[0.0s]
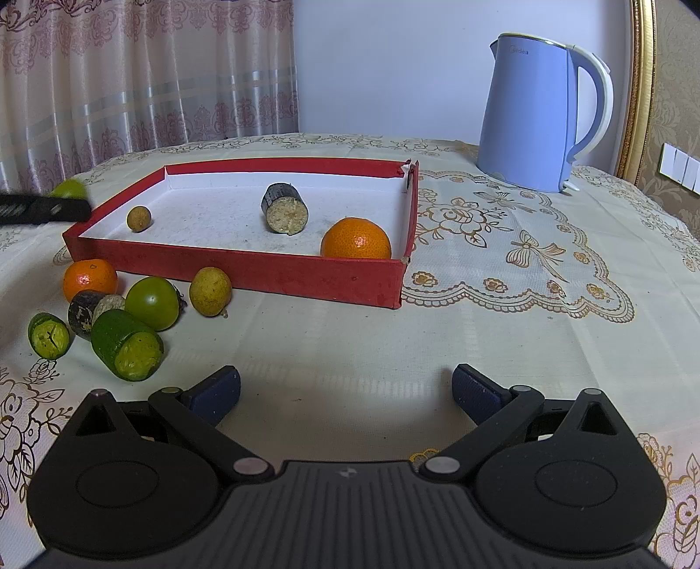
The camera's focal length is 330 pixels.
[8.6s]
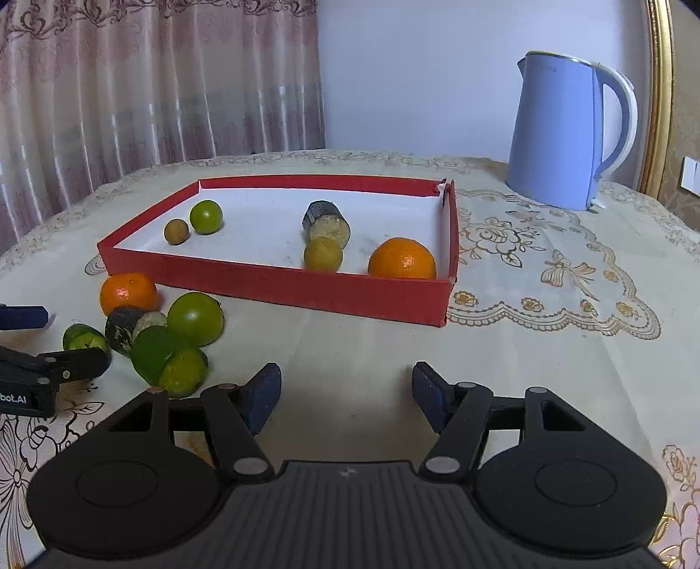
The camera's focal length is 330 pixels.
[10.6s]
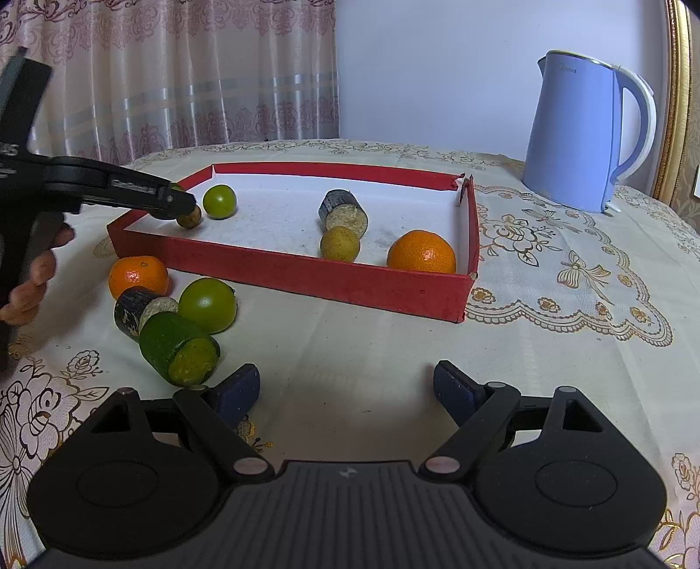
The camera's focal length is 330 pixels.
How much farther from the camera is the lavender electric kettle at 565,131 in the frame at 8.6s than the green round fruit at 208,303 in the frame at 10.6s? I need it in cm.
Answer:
17 cm
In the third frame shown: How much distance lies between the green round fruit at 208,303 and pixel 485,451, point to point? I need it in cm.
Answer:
16 cm
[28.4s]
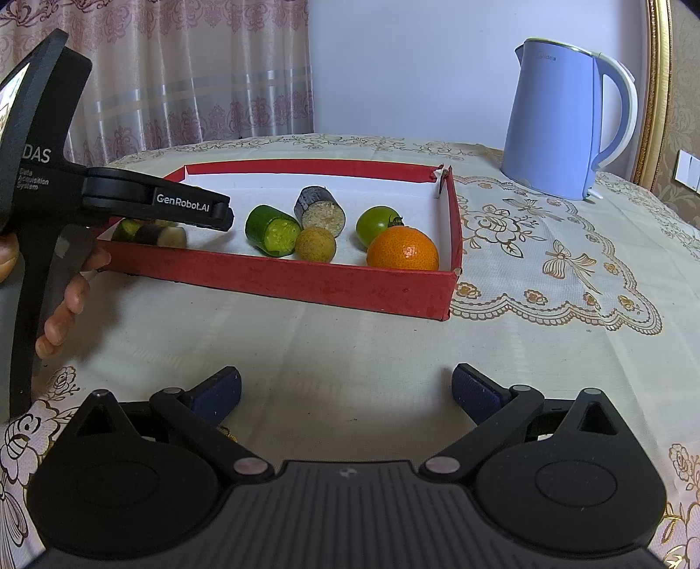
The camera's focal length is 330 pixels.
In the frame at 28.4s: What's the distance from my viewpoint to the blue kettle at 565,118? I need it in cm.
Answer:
33 cm
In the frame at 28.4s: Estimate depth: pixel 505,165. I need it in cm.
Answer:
44 cm
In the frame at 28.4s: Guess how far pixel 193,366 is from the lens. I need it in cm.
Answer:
16 cm
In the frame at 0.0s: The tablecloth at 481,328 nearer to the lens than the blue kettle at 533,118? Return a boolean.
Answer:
true
